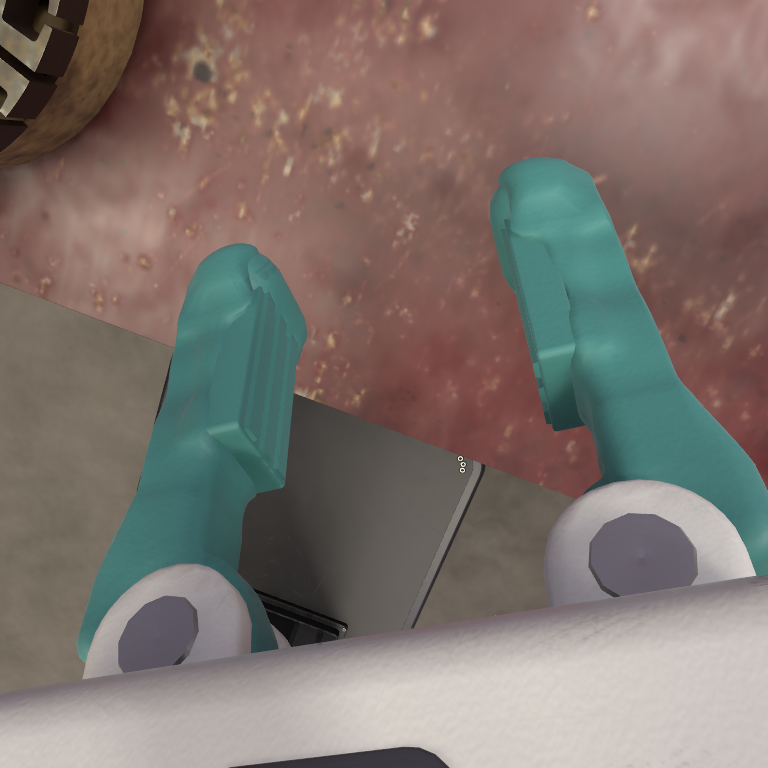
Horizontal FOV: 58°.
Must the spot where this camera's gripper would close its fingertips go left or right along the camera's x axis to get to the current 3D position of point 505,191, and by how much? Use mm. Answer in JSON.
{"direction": "right", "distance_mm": 17}

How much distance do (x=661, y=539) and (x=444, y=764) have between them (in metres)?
0.031

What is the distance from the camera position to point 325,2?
23.0 centimetres

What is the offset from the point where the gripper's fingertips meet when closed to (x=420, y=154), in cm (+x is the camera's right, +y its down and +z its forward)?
(1.1, -5.9, 12.1)

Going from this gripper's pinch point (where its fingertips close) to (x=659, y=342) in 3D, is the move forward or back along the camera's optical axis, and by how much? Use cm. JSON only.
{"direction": "back", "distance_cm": 3.9}

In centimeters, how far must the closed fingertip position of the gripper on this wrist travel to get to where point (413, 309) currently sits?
13.9

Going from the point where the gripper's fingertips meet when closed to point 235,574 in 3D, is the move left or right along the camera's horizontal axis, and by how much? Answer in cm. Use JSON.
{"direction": "left", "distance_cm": 1.9}

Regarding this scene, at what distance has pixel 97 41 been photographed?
0.218 m

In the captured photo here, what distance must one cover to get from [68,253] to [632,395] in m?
0.246

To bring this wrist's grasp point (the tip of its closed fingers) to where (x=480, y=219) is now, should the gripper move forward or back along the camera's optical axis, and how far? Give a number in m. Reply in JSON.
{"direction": "forward", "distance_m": 0.125}

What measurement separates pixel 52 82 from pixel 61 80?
0.035ft

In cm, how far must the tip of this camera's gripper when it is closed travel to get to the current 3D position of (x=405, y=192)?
13.4

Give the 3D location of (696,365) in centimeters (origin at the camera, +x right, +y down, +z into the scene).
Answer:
(11.4, -0.7, 25.4)

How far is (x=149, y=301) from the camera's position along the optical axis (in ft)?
0.886

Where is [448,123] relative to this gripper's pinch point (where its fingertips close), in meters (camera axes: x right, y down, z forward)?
(0.021, -0.068, 0.117)

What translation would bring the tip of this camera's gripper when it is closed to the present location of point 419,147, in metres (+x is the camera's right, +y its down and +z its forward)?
(0.011, -0.061, 0.120)

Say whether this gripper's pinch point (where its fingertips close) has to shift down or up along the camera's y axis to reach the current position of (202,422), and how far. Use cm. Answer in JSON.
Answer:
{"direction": "down", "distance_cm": 2.7}

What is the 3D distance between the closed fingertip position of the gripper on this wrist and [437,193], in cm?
13.4

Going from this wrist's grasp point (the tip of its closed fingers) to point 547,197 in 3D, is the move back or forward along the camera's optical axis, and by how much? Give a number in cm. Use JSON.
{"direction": "back", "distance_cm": 2.0}

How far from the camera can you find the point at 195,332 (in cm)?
11.1
